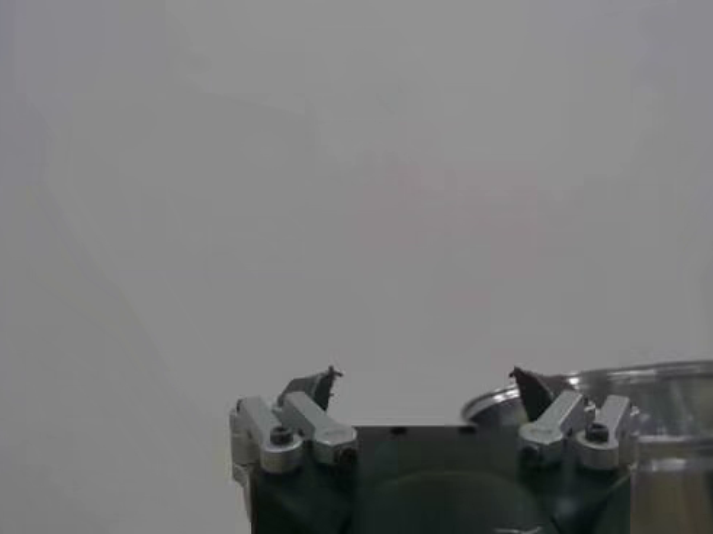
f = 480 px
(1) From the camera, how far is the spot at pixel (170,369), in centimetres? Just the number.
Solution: 60.7
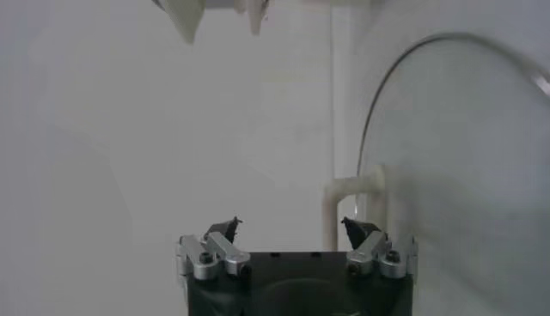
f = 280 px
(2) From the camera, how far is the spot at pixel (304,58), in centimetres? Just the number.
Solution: 52.2
